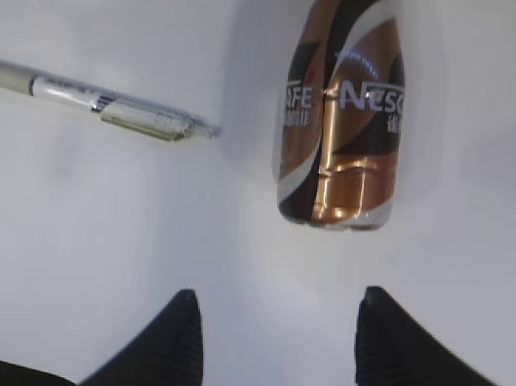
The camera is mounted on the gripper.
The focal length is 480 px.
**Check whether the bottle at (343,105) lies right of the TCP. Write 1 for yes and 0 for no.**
1

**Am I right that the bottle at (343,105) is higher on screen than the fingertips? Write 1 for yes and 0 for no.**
1.

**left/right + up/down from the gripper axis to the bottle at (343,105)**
3.2 centimetres to the right / 2.4 centimetres up.

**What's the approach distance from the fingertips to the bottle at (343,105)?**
Approximately 11.1 centimetres.

